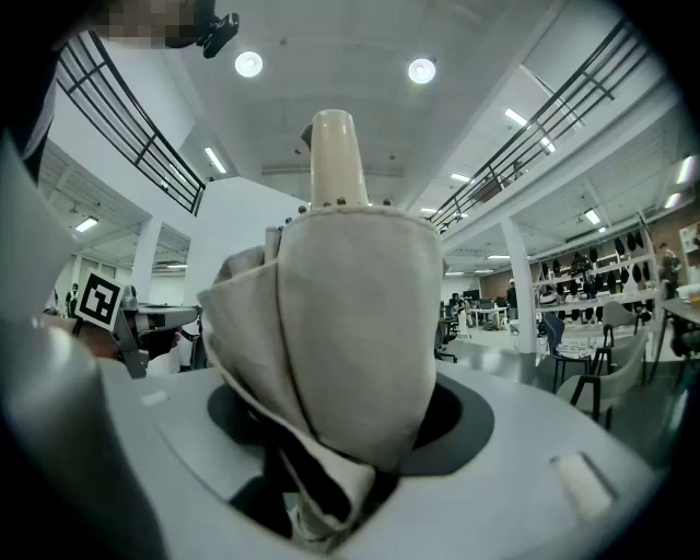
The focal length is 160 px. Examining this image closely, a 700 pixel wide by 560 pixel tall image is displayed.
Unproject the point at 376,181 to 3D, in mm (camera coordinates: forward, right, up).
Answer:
(5837, 991, 3614)

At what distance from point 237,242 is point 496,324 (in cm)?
750.0

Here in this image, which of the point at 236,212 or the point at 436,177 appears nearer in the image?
the point at 236,212

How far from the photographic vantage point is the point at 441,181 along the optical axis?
5170 mm

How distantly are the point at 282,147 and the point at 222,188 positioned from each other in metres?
2.729

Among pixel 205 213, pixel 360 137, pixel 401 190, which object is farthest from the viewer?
pixel 401 190

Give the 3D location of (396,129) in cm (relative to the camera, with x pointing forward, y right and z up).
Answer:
(358.7, 124.3, 397.9)

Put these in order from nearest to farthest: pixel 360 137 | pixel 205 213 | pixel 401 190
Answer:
pixel 205 213 → pixel 360 137 → pixel 401 190

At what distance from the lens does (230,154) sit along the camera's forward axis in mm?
3343

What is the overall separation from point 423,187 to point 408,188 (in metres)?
0.986

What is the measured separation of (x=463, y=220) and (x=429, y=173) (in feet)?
9.569

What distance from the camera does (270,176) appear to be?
5417 millimetres

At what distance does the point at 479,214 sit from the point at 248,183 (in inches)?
179.52

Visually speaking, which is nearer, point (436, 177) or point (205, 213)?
point (205, 213)

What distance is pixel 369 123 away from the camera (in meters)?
3.445

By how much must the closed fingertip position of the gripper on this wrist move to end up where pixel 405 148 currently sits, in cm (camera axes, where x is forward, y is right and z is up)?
(408.6, 165.7, 391.5)

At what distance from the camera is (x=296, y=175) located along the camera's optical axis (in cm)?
554.4

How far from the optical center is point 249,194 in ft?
8.712

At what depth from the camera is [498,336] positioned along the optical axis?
3.669m

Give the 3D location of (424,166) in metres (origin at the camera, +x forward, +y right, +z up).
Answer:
(4.768, 2.506, 3.672)

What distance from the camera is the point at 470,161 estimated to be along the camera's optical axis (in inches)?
158.17

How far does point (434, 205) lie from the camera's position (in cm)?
664.8

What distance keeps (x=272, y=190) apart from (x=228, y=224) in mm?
1019

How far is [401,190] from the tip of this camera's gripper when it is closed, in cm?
739.5

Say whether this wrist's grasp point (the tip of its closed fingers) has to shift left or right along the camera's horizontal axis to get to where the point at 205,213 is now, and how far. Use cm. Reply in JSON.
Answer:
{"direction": "left", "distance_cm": 282.2}
